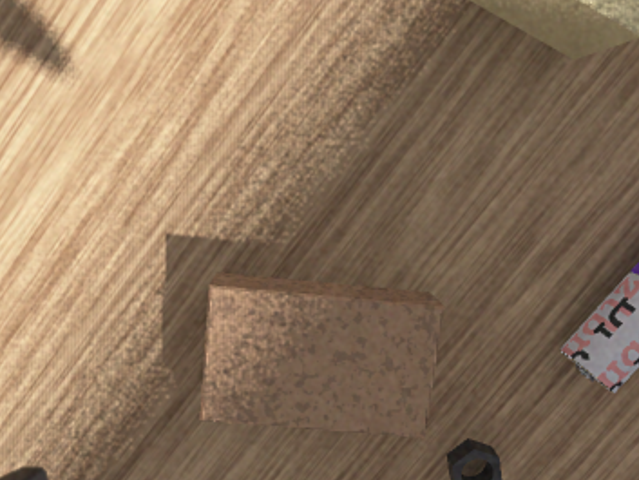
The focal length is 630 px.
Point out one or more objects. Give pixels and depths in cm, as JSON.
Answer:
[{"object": "box", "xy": [319, 355], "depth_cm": 18.5}, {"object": "nut", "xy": [467, 455], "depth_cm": 20.5}]

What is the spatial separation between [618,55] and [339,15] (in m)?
0.09

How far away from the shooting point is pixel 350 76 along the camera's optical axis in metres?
0.20

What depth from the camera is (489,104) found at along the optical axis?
0.652 ft

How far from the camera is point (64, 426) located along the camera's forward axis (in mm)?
207

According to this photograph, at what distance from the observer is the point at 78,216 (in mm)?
198

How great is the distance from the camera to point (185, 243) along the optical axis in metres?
0.20

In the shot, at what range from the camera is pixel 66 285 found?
20.1 cm

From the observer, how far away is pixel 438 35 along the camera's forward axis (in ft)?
0.64

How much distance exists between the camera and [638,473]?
218mm

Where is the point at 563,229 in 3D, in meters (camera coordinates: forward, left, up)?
(0.205, -0.079, 0.003)

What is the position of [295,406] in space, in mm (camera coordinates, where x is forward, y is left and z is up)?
(186, 7, -50)
